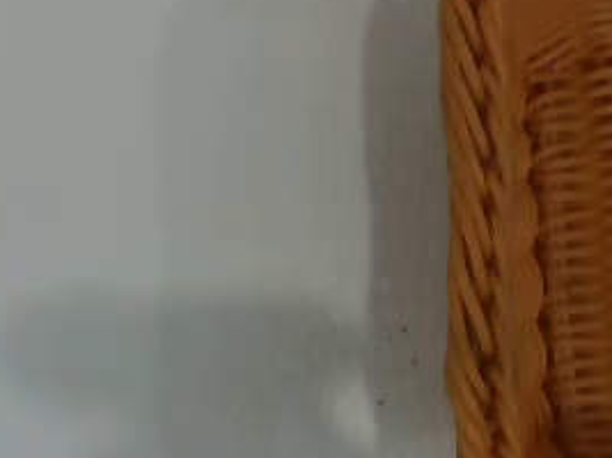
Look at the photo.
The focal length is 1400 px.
From the viewpoint of this shot, is pixel x=489, y=21 under 30in away? Yes or no?
Yes
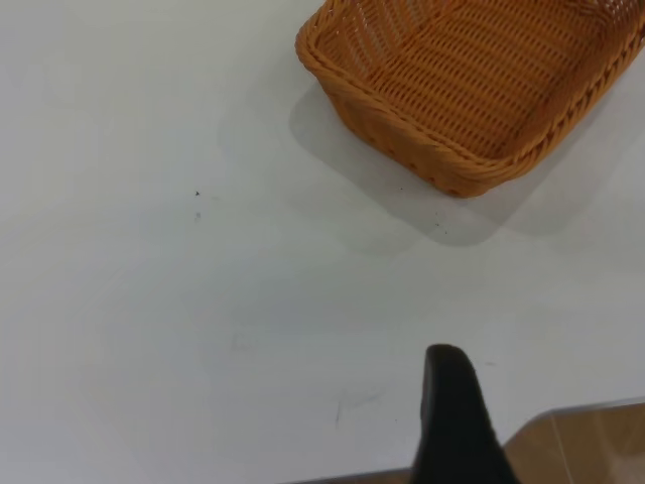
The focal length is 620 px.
From the viewpoint of this shot, is pixel x=182, y=338 under 7in away? Yes or no?
No
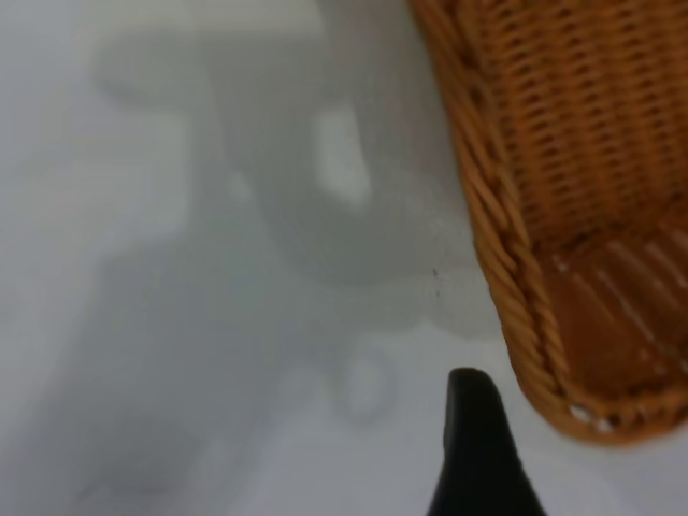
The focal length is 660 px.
From the viewpoint of this shot, is pixel x=10, y=157 under 5in away? Yes or no?
No
